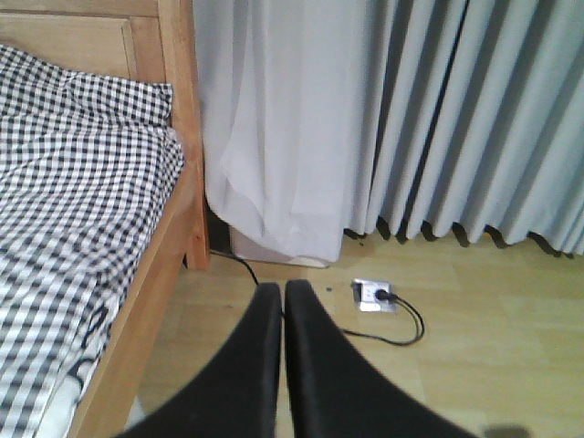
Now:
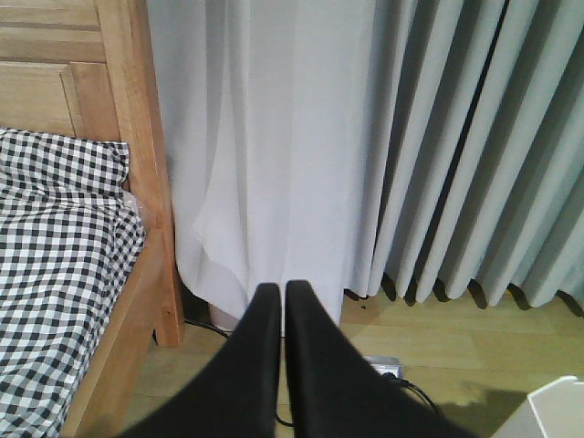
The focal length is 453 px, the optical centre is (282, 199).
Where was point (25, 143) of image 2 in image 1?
[92, 82]
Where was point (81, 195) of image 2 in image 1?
[136, 124]
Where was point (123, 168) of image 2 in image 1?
[167, 105]
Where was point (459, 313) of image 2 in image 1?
[444, 250]
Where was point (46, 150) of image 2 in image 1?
[109, 88]
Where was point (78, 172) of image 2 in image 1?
[134, 106]
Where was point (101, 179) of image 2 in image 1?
[151, 113]
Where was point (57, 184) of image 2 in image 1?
[118, 115]
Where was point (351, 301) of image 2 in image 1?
[351, 239]
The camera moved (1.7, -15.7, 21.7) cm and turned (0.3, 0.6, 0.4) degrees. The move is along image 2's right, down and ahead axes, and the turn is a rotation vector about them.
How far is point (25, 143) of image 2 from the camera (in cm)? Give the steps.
Same point in image 1: (92, 82)
Lens distortion: small
With the camera's turn undone = (92, 82) rotated by (-0.3, -0.6, -0.4) degrees = (86, 85)
Shift in x = 86 − 25 = 61 px
Pixels from centre = 86 − 282 = -196 px
Depth = (focal length × move right − pixels from centre × move ahead) ÷ shift = (453 × 1.7 − (-196) × 21.7) ÷ 61 = (770.1 − (-4253.2)) ÷ 61 = 5023.3 ÷ 61 = 82.3 cm
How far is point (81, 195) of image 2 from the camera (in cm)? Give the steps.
Same point in image 1: (136, 124)
Lens distortion: small
With the camera's turn undone = (136, 124) rotated by (-0.3, -0.6, -0.4) degrees = (130, 127)
Shift in y = 127 − 195 = -68 px
Pixels from centre = 127 − 199 = -72 px
Depth = (focal length × move down − pixels from centre × move ahead) ÷ shift = (453 × (-15.7) − (-72) × 21.7) ÷ (-68) = (-7112.1 − (-1562.4)) ÷ (-68) = -5549.7 ÷ (-68) = 81.6 cm
